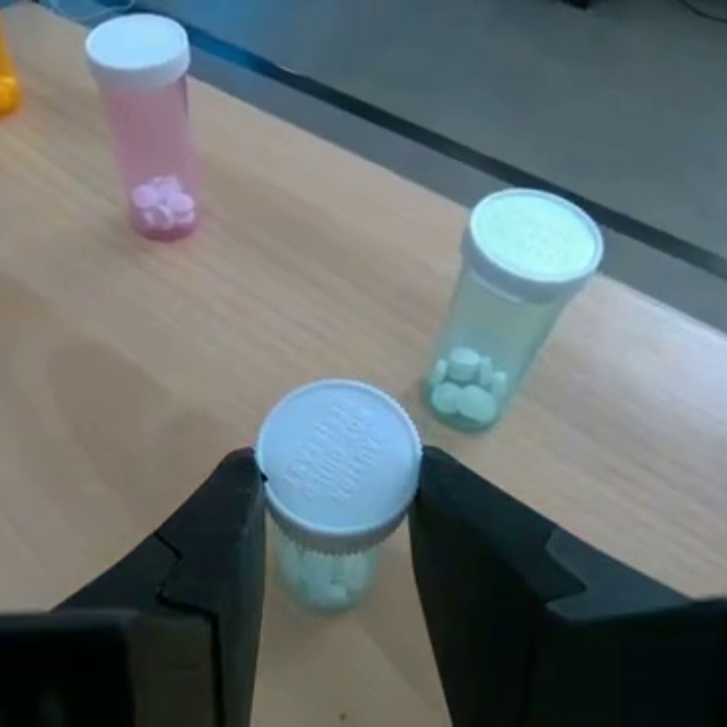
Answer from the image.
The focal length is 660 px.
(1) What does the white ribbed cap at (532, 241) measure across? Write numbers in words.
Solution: One inch.
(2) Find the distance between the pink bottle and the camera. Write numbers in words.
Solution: Seven inches.
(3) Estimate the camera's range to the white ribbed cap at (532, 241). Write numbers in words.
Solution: Five inches.
